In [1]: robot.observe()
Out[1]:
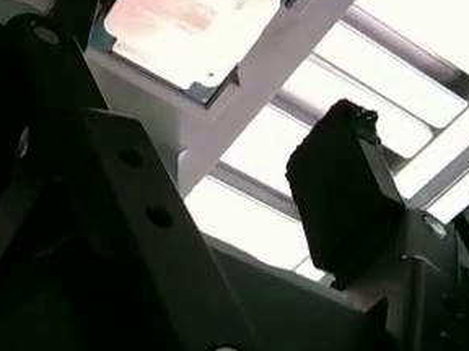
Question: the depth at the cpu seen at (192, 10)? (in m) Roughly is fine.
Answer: Around 0.19 m.

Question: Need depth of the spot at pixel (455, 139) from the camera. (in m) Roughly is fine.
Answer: Somewhere near 0.26 m.

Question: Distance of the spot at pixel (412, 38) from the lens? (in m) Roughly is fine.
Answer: Maybe 0.23 m.

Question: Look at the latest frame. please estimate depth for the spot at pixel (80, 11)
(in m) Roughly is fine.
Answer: It's roughly 0.13 m from the lens.

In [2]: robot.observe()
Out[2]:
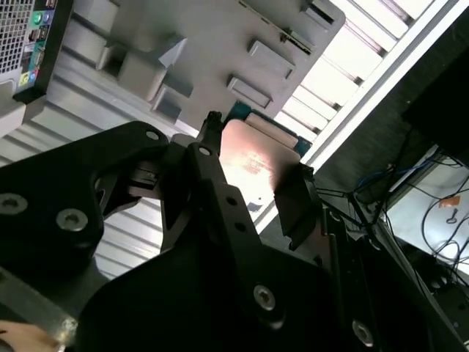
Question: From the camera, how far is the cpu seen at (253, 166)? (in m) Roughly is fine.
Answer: The depth is 0.15 m.

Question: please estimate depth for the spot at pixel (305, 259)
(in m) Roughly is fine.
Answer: The spot at pixel (305, 259) sits about 0.09 m away.

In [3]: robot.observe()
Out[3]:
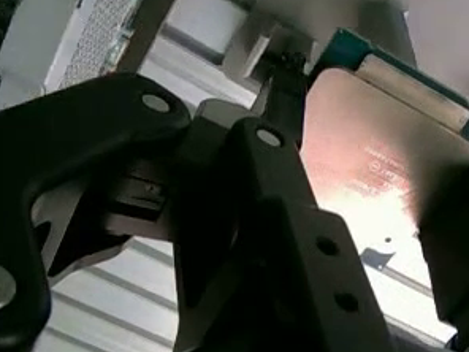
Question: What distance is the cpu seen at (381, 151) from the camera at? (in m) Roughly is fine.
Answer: Estimated at 0.14 m.

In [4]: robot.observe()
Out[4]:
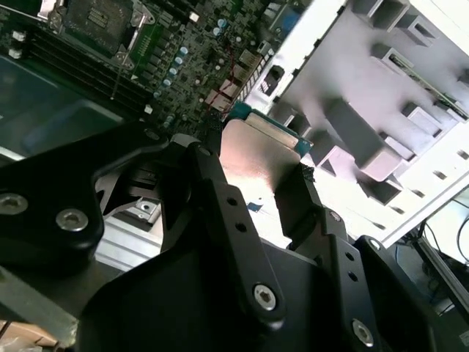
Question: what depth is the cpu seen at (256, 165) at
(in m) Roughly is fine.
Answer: Roughly 0.15 m.

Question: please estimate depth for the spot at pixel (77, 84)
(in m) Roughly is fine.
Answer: 0.34 m or so.

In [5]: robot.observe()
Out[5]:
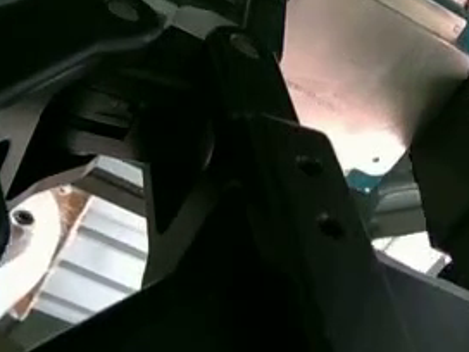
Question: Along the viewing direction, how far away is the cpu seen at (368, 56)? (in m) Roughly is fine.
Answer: 0.14 m.

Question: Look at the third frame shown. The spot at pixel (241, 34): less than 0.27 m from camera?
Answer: No.

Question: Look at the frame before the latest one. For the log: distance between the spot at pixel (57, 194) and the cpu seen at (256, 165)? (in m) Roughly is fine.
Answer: Best guess: 0.10 m.

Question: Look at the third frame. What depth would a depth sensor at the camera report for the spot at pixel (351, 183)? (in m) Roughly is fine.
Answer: Maybe 0.15 m.

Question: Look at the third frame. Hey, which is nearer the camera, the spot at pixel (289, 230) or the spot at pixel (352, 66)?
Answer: The spot at pixel (289, 230) is nearer the lens.

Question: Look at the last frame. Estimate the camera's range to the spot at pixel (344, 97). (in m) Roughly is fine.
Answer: I'd say 0.14 m.

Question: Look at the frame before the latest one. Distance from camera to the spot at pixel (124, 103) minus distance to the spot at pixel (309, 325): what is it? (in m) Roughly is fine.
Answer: 0.28 m, approximately.

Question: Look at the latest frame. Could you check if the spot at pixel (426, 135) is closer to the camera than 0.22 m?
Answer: Yes.

